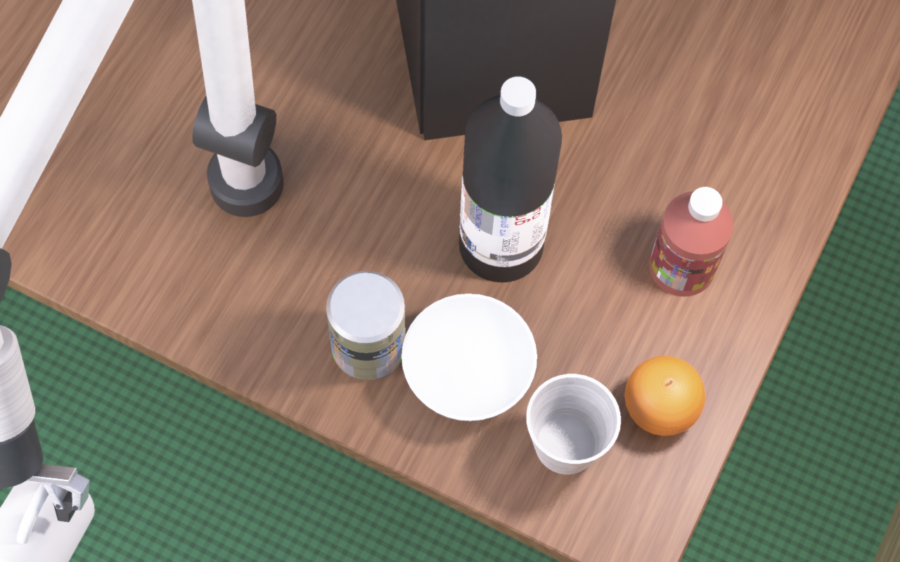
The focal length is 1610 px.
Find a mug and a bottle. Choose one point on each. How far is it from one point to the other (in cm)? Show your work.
Mug: at (39, 526), depth ≈ 134.1 cm
Bottle: at (690, 242), depth ≈ 154.3 cm
Offset in the image plane ≈ 62.3 cm
Depth offset = 154.3 - 134.1 = 20.2 cm
Distance = √(offset in the image plane² + depth offset²) = √(62.3² + 20.2²) = 65.5 cm
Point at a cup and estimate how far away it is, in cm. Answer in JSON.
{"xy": [572, 422], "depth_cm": 158.4}
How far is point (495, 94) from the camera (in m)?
1.645
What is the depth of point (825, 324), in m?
2.314
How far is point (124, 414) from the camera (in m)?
2.241
